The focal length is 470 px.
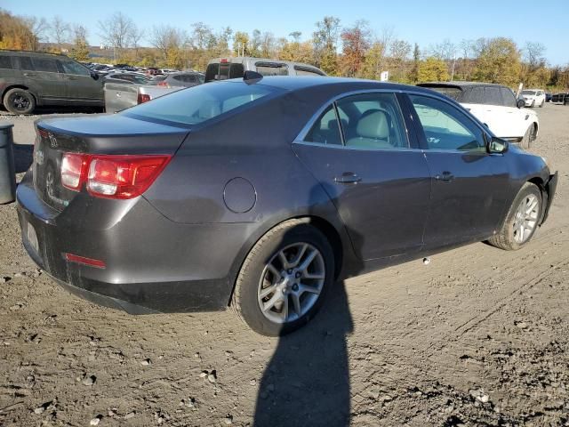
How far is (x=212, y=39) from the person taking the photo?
60.4 meters

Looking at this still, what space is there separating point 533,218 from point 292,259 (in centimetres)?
324

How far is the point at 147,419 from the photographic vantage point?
2291 mm

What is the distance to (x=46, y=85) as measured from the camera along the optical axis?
1466cm

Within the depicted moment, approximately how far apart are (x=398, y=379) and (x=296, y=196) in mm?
1216

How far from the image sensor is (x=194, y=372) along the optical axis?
268cm

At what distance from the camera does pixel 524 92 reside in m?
44.0

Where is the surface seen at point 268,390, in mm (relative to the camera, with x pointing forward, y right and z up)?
(2557, -90, -968)

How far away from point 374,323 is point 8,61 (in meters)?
14.9

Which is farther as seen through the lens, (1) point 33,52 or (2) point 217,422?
(1) point 33,52

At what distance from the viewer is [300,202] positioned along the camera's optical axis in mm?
2836

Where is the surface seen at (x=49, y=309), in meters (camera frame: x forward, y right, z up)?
(3.25, -1.63, -0.66)

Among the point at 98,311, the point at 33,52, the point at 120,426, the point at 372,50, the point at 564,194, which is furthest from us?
the point at 372,50

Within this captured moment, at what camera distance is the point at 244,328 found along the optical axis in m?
3.18

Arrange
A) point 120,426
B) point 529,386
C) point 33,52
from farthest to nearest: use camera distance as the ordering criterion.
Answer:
point 33,52 → point 529,386 → point 120,426

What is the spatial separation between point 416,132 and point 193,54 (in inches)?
2397

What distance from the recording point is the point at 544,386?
269 centimetres

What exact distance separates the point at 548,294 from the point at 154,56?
67945 millimetres

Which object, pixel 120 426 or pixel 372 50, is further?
pixel 372 50

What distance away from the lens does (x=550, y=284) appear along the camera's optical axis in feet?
13.5

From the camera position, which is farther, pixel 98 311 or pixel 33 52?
pixel 33 52

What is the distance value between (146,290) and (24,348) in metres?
0.92

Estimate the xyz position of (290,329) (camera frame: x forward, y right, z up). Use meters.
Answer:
(3.08, 0.04, -0.76)
